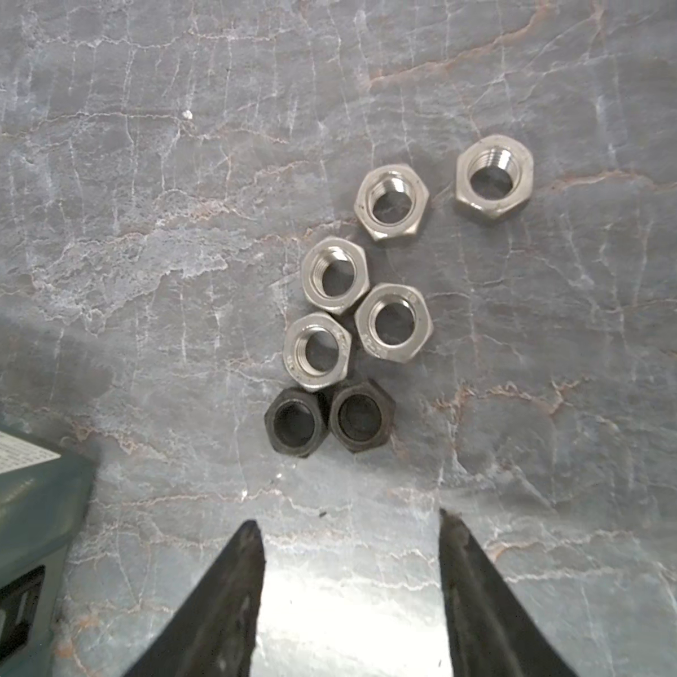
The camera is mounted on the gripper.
quick one: in the image, would the black nut at pixel column 363, row 407 go down or up to get to the silver nut at pixel column 386, row 294?
1) up 2) down
1)
Would a finger opening of 2 inches be too small for the black nut at pixel column 363, row 407?
1) No 2) Yes
1)
Is the silver nut at pixel column 386, row 294 narrow enough for fingers limited to a 0.38 inches opening?
1) Yes 2) No
2)
